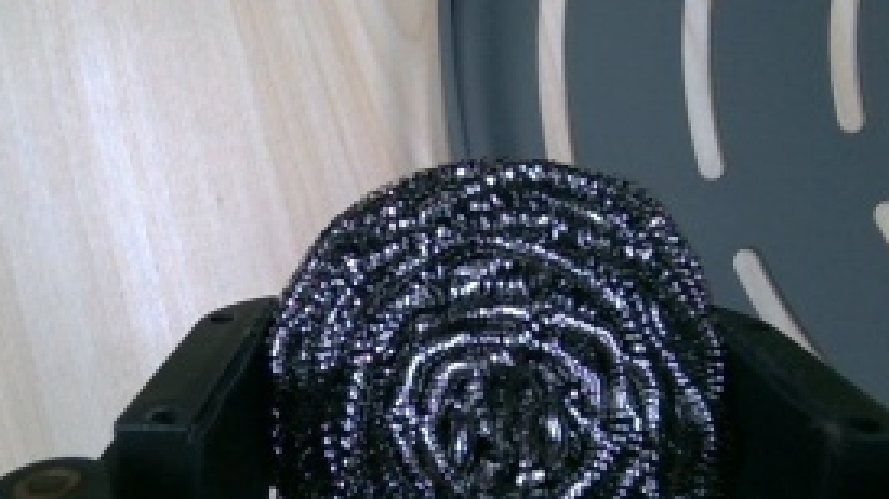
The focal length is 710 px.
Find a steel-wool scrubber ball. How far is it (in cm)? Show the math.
Position in the image: (498, 367)
Edge pixels: (277, 403), (715, 403)
Size in pixels = 715 - 277 = 438 px
Physical size ≈ 4.4 cm
Distance = focal length × physical size / size in pixels = 710 × 4.4 / 438 = 7.1 cm
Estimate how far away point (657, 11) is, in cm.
19.7
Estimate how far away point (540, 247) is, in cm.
6.9
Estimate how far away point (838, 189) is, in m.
0.19
